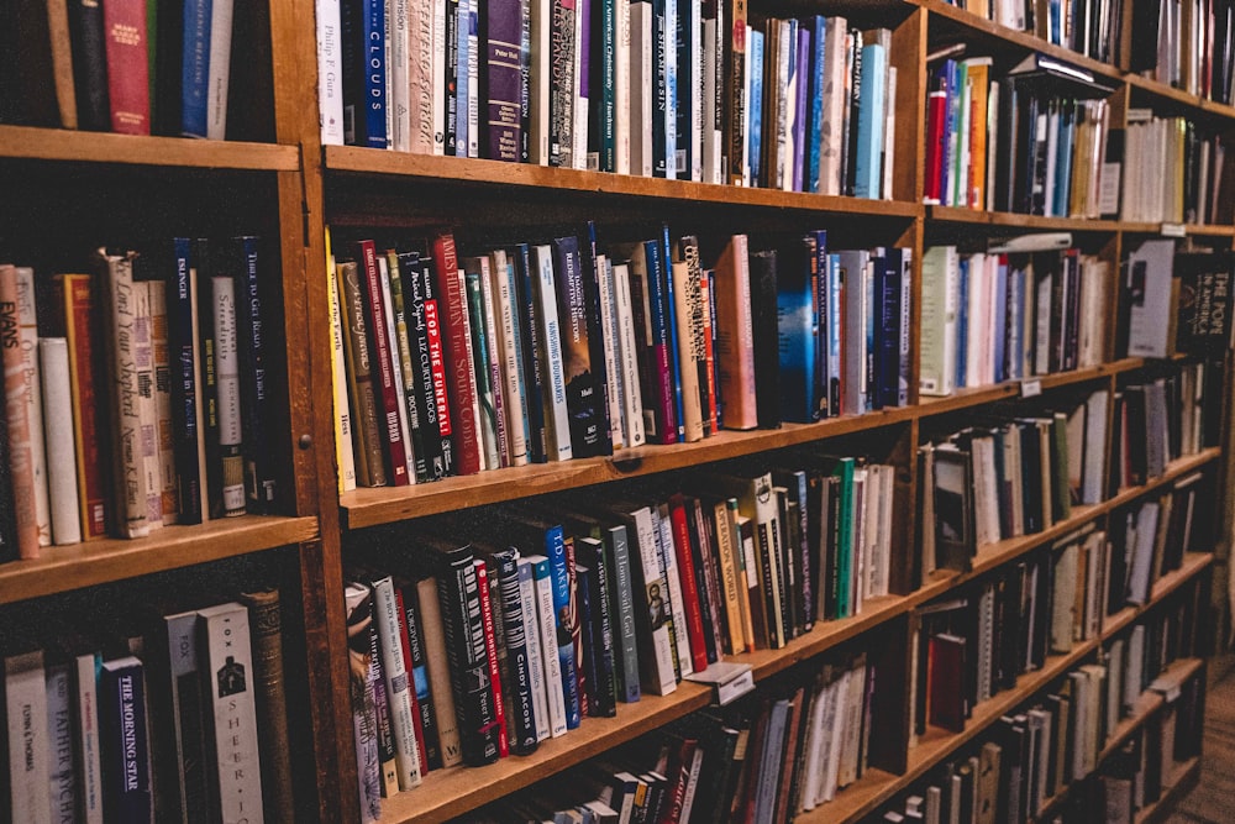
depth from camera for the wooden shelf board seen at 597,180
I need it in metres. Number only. 1.123
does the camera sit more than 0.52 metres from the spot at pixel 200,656 yes
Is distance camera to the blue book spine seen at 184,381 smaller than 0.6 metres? no
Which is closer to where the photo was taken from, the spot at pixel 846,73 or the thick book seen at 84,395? thick book seen at 84,395
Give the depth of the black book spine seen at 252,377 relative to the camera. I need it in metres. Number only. 0.934
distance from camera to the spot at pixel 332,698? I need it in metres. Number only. 0.965
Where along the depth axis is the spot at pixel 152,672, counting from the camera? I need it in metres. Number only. 0.924
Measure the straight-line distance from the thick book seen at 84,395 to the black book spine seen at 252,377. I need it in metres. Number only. 0.131
